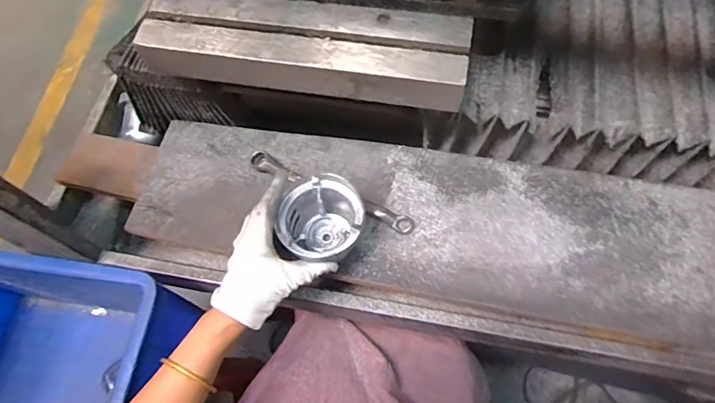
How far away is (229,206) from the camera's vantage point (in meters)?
0.588

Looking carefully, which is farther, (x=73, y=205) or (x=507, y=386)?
(x=507, y=386)

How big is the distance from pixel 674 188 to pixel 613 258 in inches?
4.74

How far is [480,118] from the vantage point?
1.801 ft

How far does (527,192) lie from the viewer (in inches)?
22.94

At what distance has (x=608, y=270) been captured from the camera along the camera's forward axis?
54.4cm

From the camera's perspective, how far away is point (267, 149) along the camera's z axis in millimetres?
620

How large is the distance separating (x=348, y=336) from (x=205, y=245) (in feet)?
0.844

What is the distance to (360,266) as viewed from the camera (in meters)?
0.556

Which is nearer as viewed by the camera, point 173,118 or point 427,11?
point 427,11

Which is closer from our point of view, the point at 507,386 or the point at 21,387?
the point at 21,387

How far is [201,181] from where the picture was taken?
61.0 cm

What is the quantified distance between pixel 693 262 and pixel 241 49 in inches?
21.16

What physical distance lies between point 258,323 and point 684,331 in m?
0.444

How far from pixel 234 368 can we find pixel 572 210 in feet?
2.757

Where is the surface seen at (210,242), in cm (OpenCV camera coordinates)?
(-17.2, 4.8, 57.4)

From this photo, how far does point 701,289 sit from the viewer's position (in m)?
0.529

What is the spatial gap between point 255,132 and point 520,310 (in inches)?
15.39

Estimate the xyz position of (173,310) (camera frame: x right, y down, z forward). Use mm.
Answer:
(-219, 130, 582)

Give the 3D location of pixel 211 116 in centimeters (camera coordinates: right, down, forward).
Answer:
(-19.0, -11.1, 63.7)

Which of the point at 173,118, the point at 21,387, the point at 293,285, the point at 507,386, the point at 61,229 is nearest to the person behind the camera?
the point at 293,285

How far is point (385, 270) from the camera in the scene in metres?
0.554

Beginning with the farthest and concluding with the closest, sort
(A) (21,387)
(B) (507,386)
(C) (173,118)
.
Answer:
1. (B) (507,386)
2. (A) (21,387)
3. (C) (173,118)
